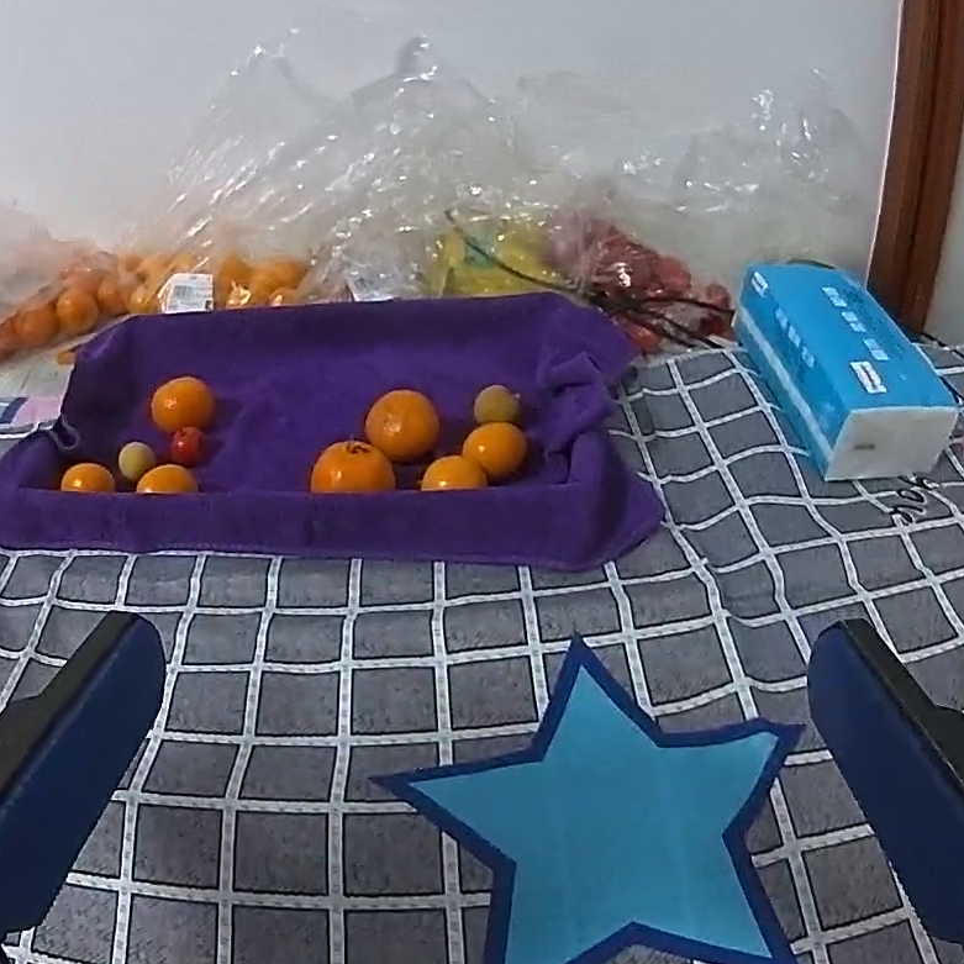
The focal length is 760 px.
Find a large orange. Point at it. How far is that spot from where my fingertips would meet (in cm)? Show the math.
Where the fingertips would meet: pixel (494, 613), depth ~ 12.9 cm
Large orange: pixel (346, 468), depth ~ 38.4 cm
Forward = object depth - fingertip depth = 38.4 - 12.9 = 25.5 cm
Right of the fingertips ~ -7.4 cm
Down from the fingertips ~ -0.3 cm
Straight-line distance = sqrt(forward**2 + right**2 + down**2) = sqrt(25.5**2 + (-7.4)**2 + (-0.3)**2) = 26.6 cm
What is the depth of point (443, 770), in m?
0.277
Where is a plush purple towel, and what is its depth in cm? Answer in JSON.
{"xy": [298, 379], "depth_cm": 51.6}
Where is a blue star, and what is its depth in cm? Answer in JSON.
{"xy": [606, 830], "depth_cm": 25.2}
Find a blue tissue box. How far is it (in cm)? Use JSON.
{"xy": [859, 395], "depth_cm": 38.1}
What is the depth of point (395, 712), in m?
0.305
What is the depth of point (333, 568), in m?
0.375
